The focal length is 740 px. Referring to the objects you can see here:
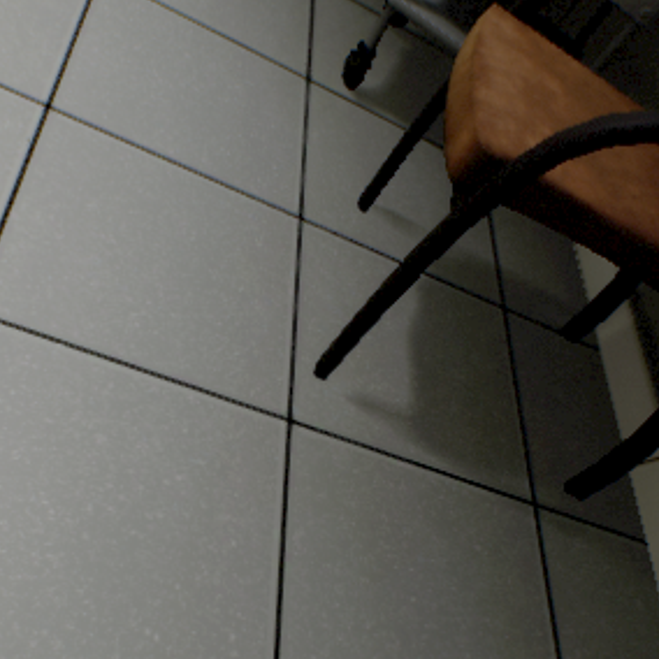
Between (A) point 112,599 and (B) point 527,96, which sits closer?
(A) point 112,599

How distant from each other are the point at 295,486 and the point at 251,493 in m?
0.08

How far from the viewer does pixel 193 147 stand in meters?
1.51

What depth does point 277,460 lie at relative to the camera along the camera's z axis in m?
1.12

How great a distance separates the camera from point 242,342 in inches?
49.0

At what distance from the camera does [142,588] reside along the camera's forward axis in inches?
34.6

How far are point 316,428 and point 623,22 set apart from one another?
168cm

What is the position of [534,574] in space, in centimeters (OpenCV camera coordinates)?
(35, 42, 125)

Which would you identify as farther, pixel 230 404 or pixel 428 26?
pixel 428 26

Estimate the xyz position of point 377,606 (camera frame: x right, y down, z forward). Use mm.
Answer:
(70, 407, 1042)

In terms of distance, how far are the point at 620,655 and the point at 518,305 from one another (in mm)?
794

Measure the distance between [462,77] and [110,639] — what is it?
3.03ft

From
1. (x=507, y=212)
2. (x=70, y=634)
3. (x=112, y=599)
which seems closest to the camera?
(x=70, y=634)

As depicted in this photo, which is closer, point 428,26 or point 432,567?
point 432,567

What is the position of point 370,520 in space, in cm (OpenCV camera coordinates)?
(6, 30, 114)

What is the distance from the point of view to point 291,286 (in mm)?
1396

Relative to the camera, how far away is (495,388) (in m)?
1.52

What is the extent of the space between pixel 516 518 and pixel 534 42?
0.78 metres

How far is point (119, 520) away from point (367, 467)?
0.44 meters

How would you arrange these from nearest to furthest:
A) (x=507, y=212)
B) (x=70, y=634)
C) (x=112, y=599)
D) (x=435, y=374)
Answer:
(x=70, y=634) → (x=112, y=599) → (x=435, y=374) → (x=507, y=212)

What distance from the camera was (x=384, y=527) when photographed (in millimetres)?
1144

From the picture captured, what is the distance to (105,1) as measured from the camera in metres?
1.67

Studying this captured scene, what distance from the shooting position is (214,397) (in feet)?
3.73
